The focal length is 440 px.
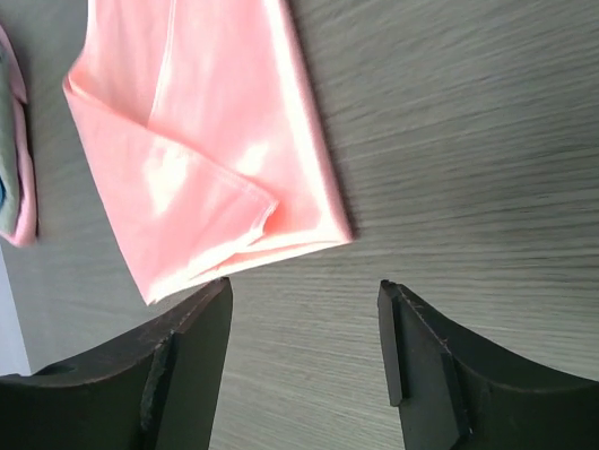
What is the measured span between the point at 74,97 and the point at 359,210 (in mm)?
285

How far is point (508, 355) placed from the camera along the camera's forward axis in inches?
3.23

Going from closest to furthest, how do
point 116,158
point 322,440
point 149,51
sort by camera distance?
point 322,440, point 149,51, point 116,158

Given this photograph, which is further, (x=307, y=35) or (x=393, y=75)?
(x=307, y=35)

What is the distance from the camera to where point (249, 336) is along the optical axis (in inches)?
11.33

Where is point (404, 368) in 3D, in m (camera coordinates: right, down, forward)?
(0.028, 0.038, 0.117)

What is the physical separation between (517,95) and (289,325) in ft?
0.553

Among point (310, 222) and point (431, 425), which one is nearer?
point (431, 425)

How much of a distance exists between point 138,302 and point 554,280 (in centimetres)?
34.4

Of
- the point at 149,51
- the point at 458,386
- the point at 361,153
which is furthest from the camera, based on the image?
the point at 149,51

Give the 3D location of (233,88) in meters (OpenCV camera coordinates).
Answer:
(-0.037, -0.077, 0.253)

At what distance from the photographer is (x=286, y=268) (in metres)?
0.251

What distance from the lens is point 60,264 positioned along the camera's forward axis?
1.754 ft

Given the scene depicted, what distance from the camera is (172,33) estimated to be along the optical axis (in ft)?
0.939

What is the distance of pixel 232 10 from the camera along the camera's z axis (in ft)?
0.794

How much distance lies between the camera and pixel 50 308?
0.598m

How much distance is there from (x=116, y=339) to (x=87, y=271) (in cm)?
42.7

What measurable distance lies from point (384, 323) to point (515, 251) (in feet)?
0.184

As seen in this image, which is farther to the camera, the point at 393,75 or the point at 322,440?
the point at 322,440

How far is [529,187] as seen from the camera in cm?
15.3

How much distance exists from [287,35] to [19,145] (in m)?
0.437

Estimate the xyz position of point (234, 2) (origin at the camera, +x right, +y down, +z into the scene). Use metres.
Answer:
(-0.035, -0.118, 0.239)

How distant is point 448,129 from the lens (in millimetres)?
171
